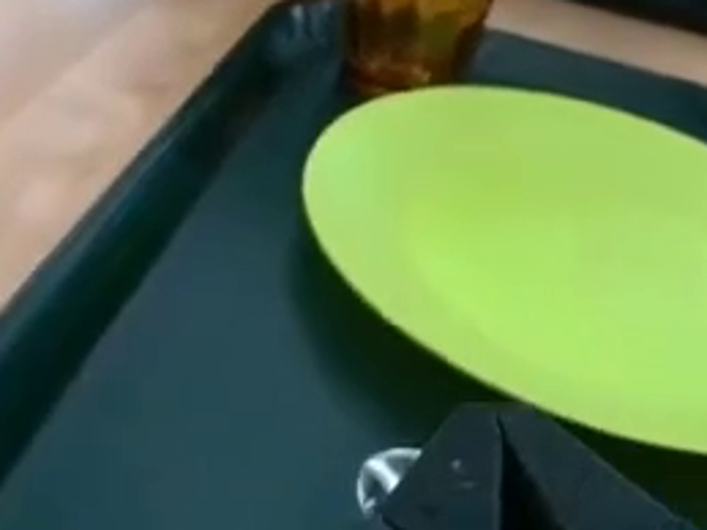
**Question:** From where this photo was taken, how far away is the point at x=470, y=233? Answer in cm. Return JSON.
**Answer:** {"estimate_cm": 37.6}

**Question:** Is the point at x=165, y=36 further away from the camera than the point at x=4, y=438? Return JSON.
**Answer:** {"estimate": true}

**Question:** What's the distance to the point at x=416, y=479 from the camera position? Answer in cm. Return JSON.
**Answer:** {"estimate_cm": 8.1}

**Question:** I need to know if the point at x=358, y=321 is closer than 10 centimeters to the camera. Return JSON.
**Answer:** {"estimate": false}

